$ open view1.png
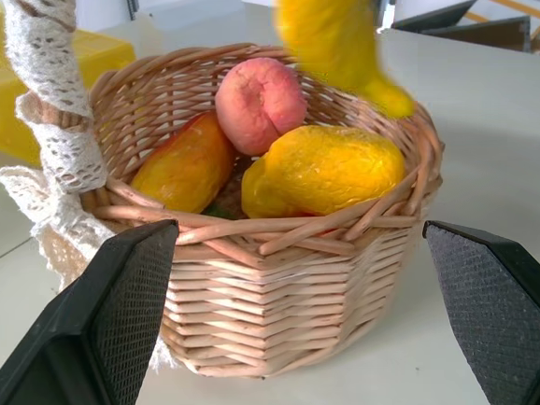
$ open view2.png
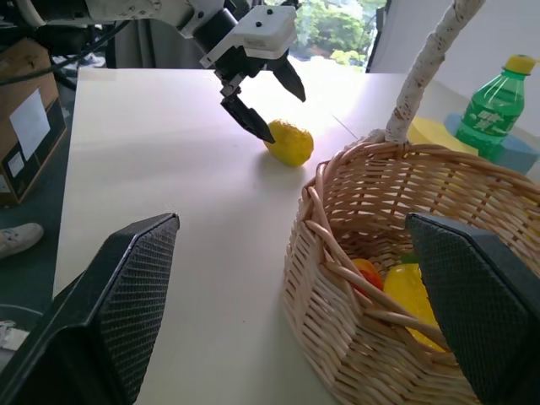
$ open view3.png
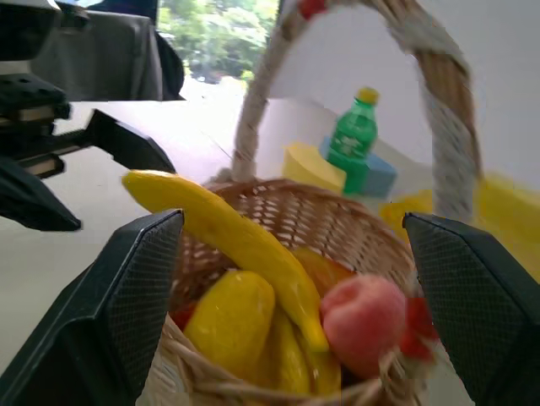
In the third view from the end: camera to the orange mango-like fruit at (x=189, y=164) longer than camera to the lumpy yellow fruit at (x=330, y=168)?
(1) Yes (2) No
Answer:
(1) Yes
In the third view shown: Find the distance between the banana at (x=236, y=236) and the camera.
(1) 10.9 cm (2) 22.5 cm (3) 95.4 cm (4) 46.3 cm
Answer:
(2) 22.5 cm
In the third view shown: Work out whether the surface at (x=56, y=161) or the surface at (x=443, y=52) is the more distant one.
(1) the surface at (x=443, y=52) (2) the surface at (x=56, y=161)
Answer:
(2) the surface at (x=56, y=161)
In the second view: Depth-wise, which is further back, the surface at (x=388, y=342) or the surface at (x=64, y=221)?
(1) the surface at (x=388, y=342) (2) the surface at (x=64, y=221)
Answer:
(2) the surface at (x=64, y=221)
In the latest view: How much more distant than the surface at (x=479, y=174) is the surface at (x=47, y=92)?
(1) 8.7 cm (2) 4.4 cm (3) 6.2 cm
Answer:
(1) 8.7 cm
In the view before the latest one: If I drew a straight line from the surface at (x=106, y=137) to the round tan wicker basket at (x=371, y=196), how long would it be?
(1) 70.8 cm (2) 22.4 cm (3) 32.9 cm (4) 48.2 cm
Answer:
(3) 32.9 cm
